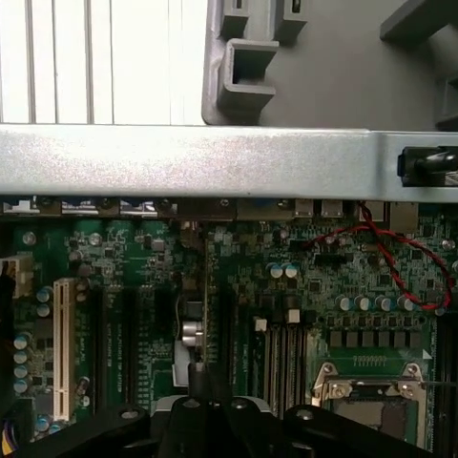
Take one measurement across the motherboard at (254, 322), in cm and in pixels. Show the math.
True size ≈ 27.4 cm
Edge pixels: (14, 317), (437, 327)
Apparent size = sqrt((437 - 14)^2 + (327 - 317)^2) = 423 px
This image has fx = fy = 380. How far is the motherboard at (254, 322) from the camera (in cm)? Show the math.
Depth = focal length * true size / apparent size = 380 * 27.4 / 423 = 24.6 cm
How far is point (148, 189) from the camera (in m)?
0.089
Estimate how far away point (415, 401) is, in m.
0.244
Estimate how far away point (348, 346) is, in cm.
23.9
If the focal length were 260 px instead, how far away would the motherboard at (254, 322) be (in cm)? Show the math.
Depth = focal length * true size / apparent size = 260 * 27.4 / 423 = 16.8 cm
